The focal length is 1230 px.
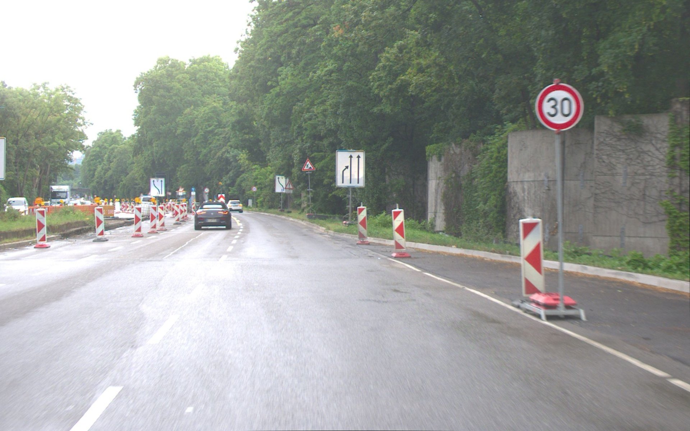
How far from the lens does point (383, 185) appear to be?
202ft

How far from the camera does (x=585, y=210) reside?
117 ft

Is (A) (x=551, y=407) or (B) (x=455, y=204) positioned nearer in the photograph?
(A) (x=551, y=407)

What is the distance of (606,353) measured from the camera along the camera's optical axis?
40.5ft

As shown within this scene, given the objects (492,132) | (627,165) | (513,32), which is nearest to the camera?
(627,165)

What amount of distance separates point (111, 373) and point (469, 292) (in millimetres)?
10513

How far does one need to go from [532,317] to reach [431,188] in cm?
5291

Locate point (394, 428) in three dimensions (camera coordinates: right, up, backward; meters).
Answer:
(0.36, -1.48, -8.45)

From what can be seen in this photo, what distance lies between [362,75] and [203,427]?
5606 centimetres

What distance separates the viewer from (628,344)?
43.4 ft

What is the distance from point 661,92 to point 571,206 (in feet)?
13.6

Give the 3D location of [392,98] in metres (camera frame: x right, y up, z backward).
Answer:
(2.52, 5.70, -62.60)

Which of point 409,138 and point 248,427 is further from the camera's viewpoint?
point 409,138

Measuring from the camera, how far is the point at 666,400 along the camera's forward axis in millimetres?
9592

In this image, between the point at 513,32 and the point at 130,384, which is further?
the point at 513,32

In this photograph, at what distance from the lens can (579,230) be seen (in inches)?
1403

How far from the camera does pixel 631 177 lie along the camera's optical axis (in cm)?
3068

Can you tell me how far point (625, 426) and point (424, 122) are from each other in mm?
58606

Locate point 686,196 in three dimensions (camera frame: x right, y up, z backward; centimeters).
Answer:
(734, 31, -2624)

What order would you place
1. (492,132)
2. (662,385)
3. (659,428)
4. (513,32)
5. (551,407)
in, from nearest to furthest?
(659,428) < (551,407) < (662,385) < (513,32) < (492,132)

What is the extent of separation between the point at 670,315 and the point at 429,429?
8944 mm

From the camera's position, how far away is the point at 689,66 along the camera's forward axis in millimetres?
32552

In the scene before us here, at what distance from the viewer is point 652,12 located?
29546mm
